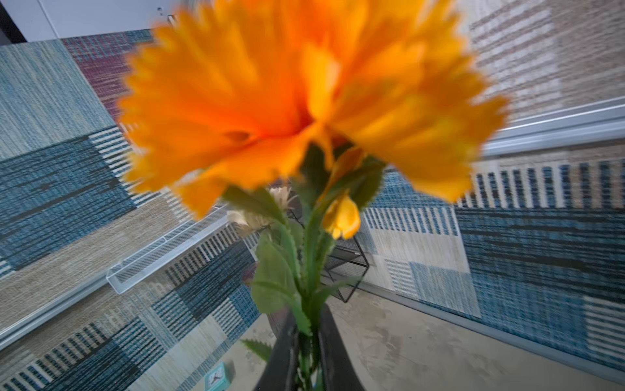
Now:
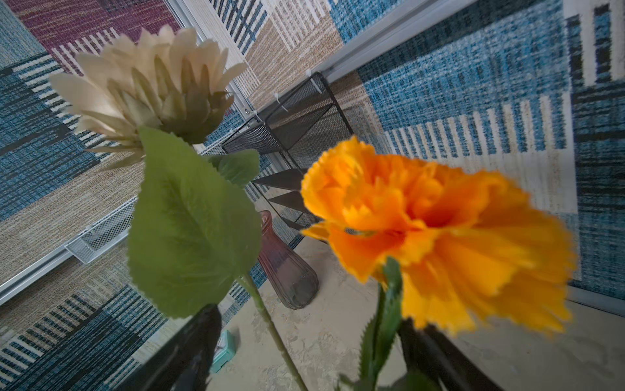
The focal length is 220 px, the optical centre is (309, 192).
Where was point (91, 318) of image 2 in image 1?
[101, 346]
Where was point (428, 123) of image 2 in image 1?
[387, 208]
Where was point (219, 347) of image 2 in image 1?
[216, 377]
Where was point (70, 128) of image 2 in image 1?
[120, 181]
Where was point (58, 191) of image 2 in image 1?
[99, 230]
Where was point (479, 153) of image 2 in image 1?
[417, 231]
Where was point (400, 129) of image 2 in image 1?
[371, 208]
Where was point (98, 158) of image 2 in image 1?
[135, 205]
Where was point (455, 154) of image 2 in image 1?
[404, 229]
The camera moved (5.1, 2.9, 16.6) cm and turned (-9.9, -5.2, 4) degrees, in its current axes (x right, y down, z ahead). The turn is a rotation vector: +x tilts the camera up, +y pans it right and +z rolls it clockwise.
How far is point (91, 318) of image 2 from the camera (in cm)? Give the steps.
In image 1: (101, 346)
Lens distortion: small, but non-square pixels can throw off triangulation
Depth by eye ≈ 53.0 cm
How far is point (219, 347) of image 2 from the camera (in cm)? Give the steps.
In image 1: (216, 377)
Lens distortion: small, but non-square pixels can throw off triangulation
Depth by eye ≈ 53.1 cm
